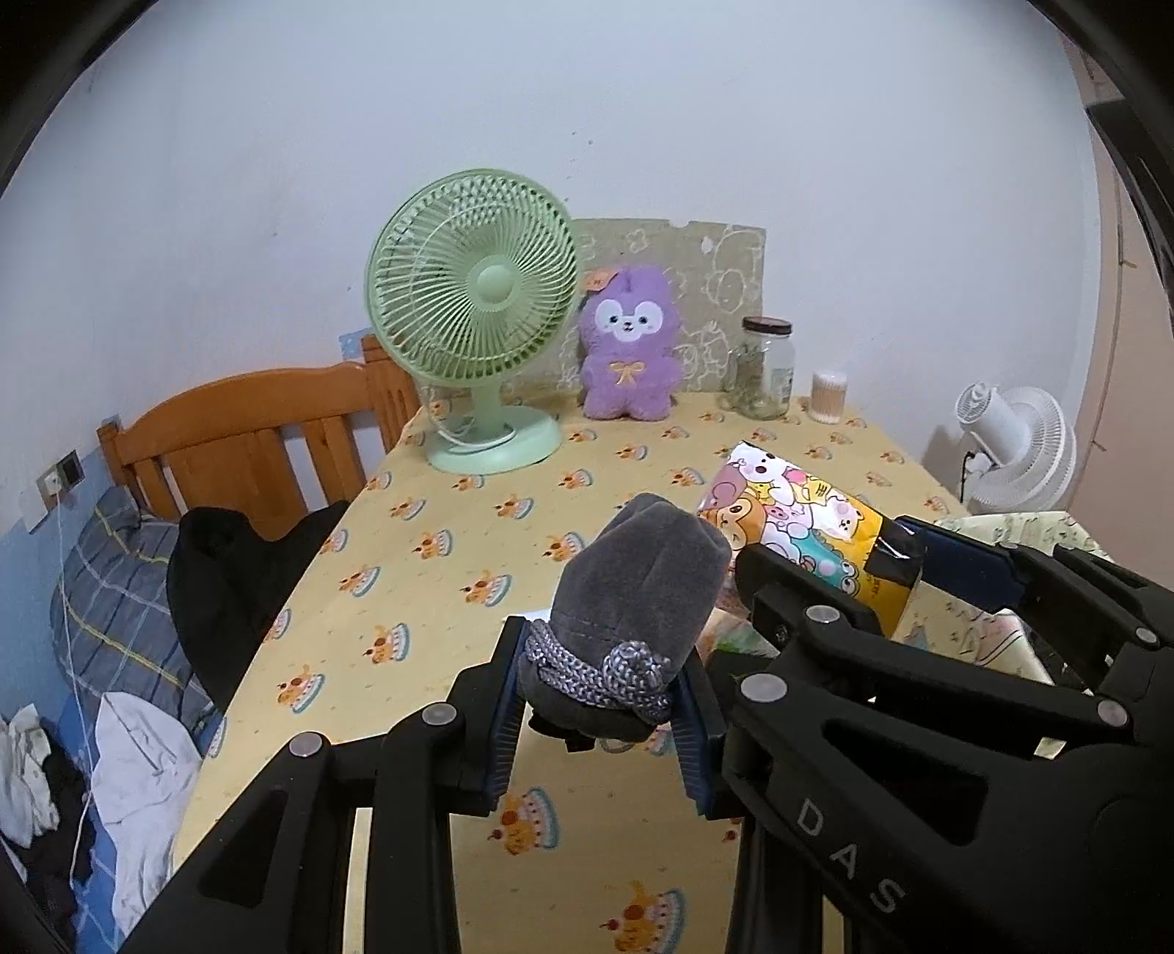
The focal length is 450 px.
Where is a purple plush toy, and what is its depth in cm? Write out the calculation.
Position in the image: (629, 323)
Endpoints: (585, 346), (677, 341)
Size in pixels = sqrt((677 - 585)^2 + (346 - 341)^2) = 92 px
Real size ≈ 12.5 cm
Distance from the camera = focal length * real size / size in pixels = 450 * 12.5 / 92 = 61.1 cm
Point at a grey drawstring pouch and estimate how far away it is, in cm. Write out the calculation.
Position in the image: (633, 601)
Endpoints: (556, 590), (693, 645)
Size in pixels = sqrt((693 - 556)^2 + (645 - 590)^2) = 148 px
Real size ≈ 3.1 cm
Distance from the camera = focal length * real size / size in pixels = 450 * 3.1 / 148 = 9.4 cm
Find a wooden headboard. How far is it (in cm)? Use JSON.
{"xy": [218, 439], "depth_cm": 66.3}
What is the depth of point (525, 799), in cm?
20.1
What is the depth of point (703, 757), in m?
0.07
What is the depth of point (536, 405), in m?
0.66
